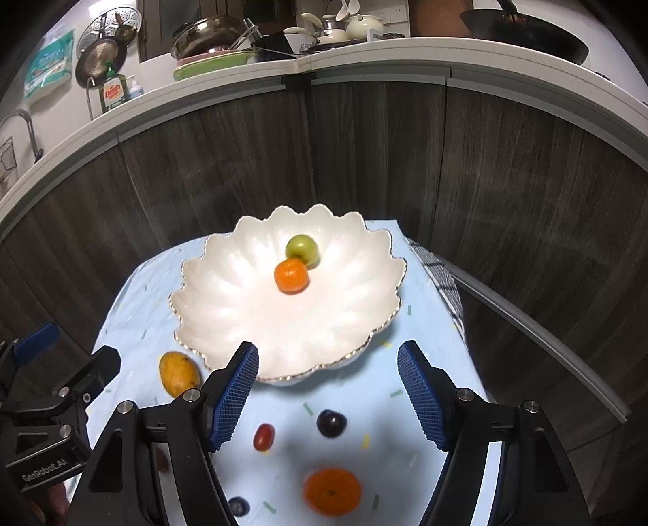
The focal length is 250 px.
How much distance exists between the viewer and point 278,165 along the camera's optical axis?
577 mm

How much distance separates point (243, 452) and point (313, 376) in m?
0.112

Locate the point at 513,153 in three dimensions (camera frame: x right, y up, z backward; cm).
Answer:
(24.3, 16.3, -22.7)

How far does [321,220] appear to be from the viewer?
1.227 ft

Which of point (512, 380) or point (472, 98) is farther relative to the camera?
point (512, 380)

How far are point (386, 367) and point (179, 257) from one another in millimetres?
419

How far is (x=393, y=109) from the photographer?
0.342 m

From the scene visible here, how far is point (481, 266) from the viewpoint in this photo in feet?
1.190

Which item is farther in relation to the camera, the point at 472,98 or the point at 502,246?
the point at 502,246

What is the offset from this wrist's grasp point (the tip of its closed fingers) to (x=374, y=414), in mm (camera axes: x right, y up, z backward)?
(45, -95, -82)

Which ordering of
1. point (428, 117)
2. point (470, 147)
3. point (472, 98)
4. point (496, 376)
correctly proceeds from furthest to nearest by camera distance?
point (496, 376), point (428, 117), point (470, 147), point (472, 98)

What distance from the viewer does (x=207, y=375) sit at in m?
0.254

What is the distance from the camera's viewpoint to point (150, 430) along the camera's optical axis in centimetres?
5.2

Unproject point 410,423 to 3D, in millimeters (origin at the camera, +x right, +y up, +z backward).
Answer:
(79, -138, -199)

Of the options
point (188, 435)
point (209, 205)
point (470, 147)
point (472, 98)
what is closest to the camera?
point (188, 435)

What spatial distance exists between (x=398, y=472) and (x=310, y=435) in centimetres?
9.1

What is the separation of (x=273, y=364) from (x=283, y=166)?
0.508 metres

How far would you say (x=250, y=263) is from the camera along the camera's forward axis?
37.3 cm

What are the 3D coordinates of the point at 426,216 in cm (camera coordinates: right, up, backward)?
(17.9, 11.2, -41.8)

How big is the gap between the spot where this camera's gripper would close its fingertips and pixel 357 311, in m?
0.170

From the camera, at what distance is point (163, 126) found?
35.2 cm

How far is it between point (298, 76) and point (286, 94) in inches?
2.39

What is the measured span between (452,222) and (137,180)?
616mm

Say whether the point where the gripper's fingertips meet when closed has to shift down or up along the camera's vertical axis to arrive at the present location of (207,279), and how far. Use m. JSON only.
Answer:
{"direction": "up", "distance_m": 0.034}

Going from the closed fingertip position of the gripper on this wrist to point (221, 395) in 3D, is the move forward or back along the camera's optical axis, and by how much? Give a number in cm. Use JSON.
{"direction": "back", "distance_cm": 5.8}

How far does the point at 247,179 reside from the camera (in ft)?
1.799

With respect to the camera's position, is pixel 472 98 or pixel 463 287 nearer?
pixel 472 98
